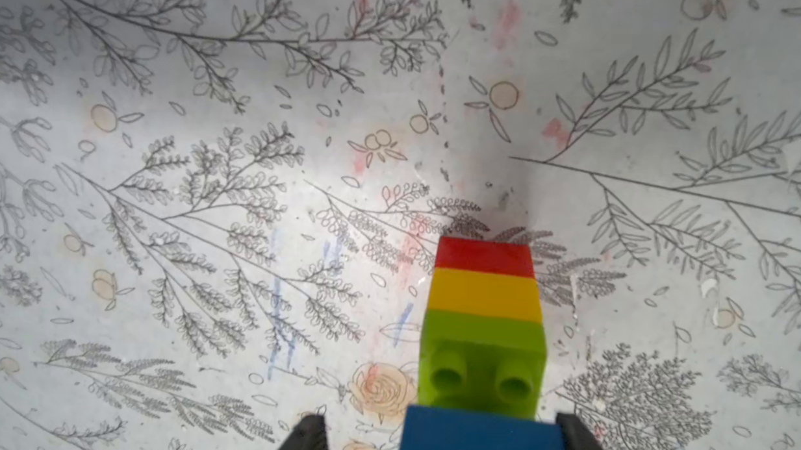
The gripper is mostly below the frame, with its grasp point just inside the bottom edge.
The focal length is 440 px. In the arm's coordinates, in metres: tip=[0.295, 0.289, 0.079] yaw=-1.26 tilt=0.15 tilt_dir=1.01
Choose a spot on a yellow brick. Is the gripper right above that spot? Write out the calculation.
Yellow brick: at (481, 293)
Spot straight below the gripper: (441, 438)
Gap right in the picture ≈ 0.007 m
Gap up in the picture ≈ 0.012 m
Picture right, in the arm's axes = (cos(yaw), sin(yaw)) = (cos(-1.26), sin(-1.26)) = (0.306, -0.952)
Picture up, in the arm's axes = (-sin(yaw), cos(yaw)) = (0.952, 0.306)
Move = gap right * picture right + gap up * picture up = 0.007 * (0.306, -0.952) + 0.012 * (0.952, 0.306) = (0.014, -0.003) m
Target = tip + move = (0.295, 0.289) + (0.014, -0.003) = (0.309, 0.286) m
Distance to move = sqrt(0.014^2 + (-0.003)^2) = 0.014 m
Lined up (within 0.02 m)? 0.014 < 0.02, so yes
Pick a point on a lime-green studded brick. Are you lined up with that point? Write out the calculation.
Lime-green studded brick: at (481, 356)
Spot straight below the gripper: (441, 438)
Gap right in the picture ≈ 0.008 m
Gap up in the picture ≈ 0.008 m
Picture right, in the arm's axes = (cos(yaw), sin(yaw)) = (cos(-1.26), sin(-1.26)) = (0.306, -0.952)
Picture up, in the arm's axes = (-sin(yaw), cos(yaw)) = (0.952, 0.306)
Move = gap right * picture right + gap up * picture up = 0.008 * (0.306, -0.952) + 0.008 * (0.952, 0.306) = (0.010, -0.005) m
Target = tip + move = (0.295, 0.289) + (0.010, -0.005) = (0.305, 0.284) m
Distance to move = sqrt(0.010^2 + (-0.005)^2) = 0.011 m
Lined up (within 0.02 m)? 0.011 < 0.02, so yes
